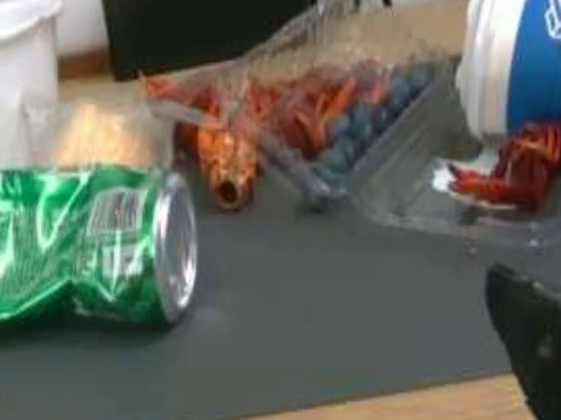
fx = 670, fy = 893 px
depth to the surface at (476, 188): 386 millimeters
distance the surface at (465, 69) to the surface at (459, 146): 48 millimeters
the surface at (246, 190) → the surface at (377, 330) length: 144 millimeters
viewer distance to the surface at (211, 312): 335 millimeters
